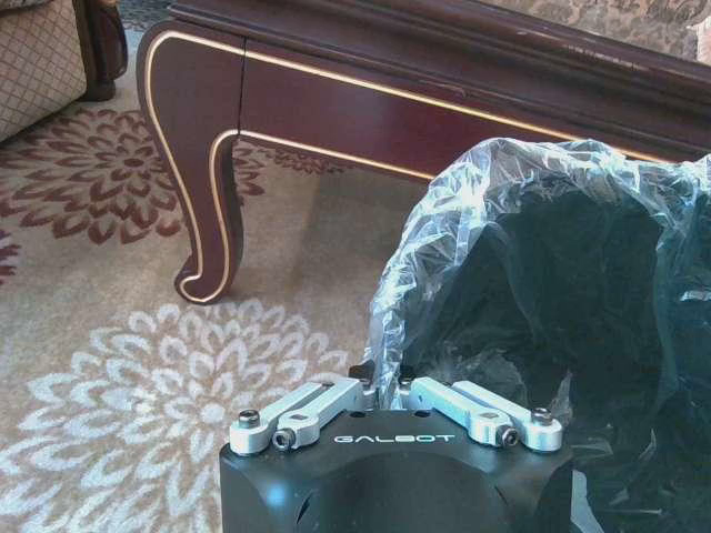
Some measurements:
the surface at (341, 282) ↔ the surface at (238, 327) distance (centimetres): 22.8
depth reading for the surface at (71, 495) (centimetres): 49.2
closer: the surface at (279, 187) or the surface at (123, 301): surface at (123, 301)
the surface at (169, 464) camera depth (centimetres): 54.2
